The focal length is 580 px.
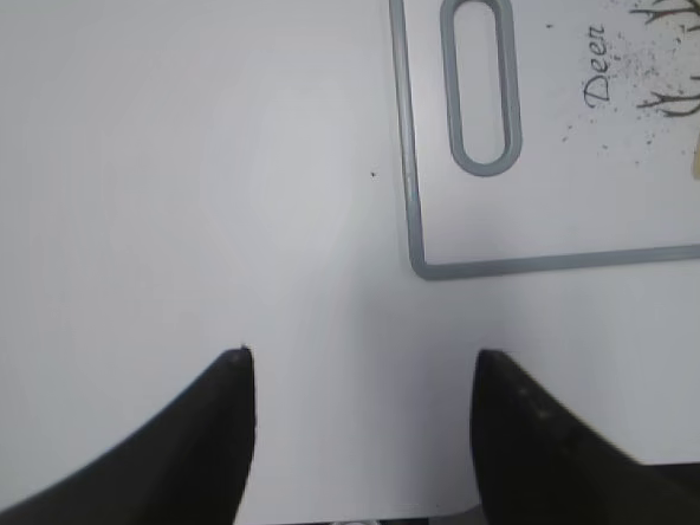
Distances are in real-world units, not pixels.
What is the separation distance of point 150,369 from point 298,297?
10.0 cm

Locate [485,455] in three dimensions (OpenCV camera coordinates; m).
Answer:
(0.026, 0.037, 0.112)

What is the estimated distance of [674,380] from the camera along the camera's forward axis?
338 mm

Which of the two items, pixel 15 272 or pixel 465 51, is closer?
pixel 465 51

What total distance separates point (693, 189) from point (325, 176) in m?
0.207

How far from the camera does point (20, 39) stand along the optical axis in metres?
0.349

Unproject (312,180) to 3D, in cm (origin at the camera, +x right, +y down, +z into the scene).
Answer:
(-2.2, -4.9, 34.4)

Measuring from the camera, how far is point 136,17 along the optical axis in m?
0.344

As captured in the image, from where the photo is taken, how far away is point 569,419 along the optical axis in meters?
0.092

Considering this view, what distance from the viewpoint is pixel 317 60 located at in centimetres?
33.9

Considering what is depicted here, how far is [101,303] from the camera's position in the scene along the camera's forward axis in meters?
0.356

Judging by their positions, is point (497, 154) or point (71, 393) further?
point (71, 393)

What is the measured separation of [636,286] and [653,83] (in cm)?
11.5

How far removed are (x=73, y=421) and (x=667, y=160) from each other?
0.380 meters

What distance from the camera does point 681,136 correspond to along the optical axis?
0.322 m

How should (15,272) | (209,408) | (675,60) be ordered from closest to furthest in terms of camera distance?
(209,408) → (675,60) → (15,272)

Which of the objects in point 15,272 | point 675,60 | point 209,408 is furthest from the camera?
point 15,272

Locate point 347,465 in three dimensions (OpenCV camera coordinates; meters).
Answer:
(-0.002, 0.121, 0.353)

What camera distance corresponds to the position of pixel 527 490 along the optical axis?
0.090 meters

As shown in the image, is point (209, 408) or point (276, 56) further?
point (276, 56)

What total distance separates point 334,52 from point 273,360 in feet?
0.611

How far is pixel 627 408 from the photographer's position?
0.341 m
